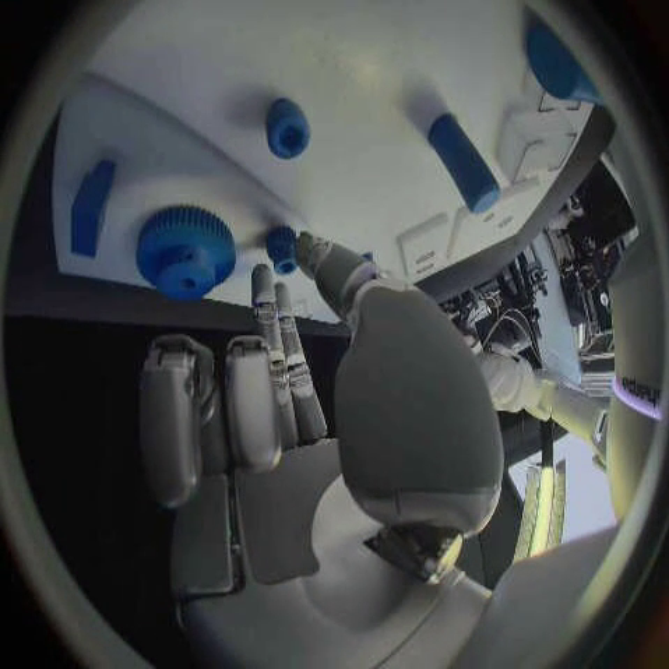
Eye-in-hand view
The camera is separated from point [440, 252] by 21.1 cm.
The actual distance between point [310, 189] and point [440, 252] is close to 19.5 cm.
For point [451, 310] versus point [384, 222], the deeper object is point [451, 310].
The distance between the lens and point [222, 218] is 8.9 cm.
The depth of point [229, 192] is 7.7 cm.
